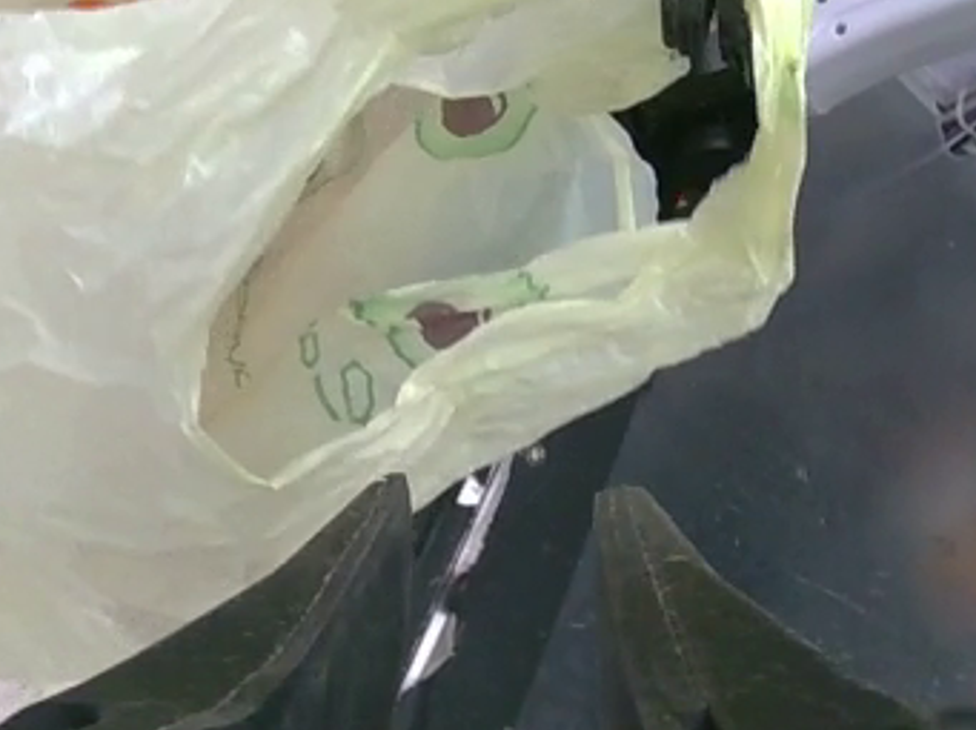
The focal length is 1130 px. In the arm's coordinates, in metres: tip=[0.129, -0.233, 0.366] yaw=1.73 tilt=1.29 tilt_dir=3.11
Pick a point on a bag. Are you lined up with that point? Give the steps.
Bag: at (44, 307)
Spot straight below the gripper: (35, 689)
Gap right in the picture ≈ -0.054 m
Gap up in the picture ≈ 0.033 m
Picture right, in the arm's axes = (cos(yaw), sin(yaw)) = (cos(1.73), sin(1.73)) = (-0.159, 0.987)
Picture up, in the arm's axes = (-sin(yaw), cos(yaw)) = (-0.987, -0.159)
Move = gap right × picture right + gap up × picture up = -0.054 × (-0.159, 0.987) + 0.033 × (-0.987, -0.159) = (-0.024, -0.059) m
New position = tip + move = (0.129, -0.233) + (-0.024, -0.059) = (0.105, -0.292) m
Distance to move = √((-0.024)² + (-0.059)²) = 0.064 m
Lined up (within 0.02 m)? 0.064 ≥ 0.02, so no
